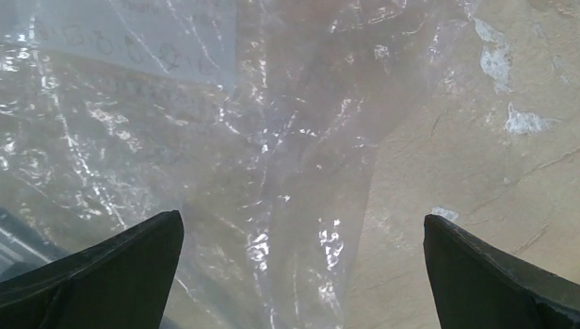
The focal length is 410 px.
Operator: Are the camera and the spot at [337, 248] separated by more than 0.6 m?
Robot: No.
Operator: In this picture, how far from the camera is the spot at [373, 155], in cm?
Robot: 22.2 cm.
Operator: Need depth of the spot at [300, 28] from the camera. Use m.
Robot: 0.200 m.
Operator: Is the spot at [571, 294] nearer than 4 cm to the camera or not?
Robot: No.
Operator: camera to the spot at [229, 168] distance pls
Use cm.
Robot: 23.5 cm.
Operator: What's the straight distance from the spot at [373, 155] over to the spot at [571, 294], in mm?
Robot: 149 mm.
